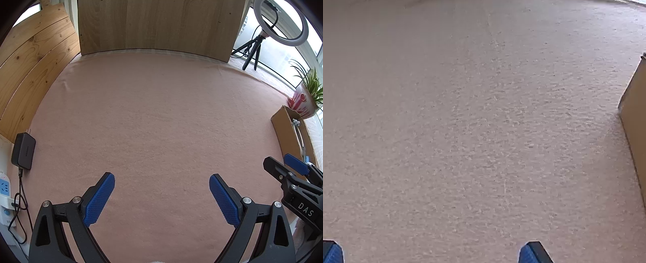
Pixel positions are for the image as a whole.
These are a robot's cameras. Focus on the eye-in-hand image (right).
[request] Can you tell how far the cardboard box at (645, 137) is from the camera? I need it in millimetres. Reply in plain English.
[reply] Depth: 208 millimeters.
[request] Depth-wise, which is further back, the surface at (609, 93) or the surface at (478, 148)? Reply in plain English.
[reply] the surface at (609, 93)
[request] How far away from the viewer does the surface at (386, 232) sit? I need it in millimetres. Reply in plain English.
[reply] Looks like 180 millimeters.
[request] From this vantage point, how far off is the surface at (573, 33)? I need it in millimetres. Reply in plain English.
[reply] Its depth is about 322 millimeters.
[request] What's the extra depth of the surface at (334, 31) beyond the surface at (369, 191)? I need it in millimetres. Reply in plain English.
[reply] The surface at (334, 31) is 107 millimeters farther back.
[request] Is the surface at (523, 155) out past 400 millimeters from the camera?
[reply] No.
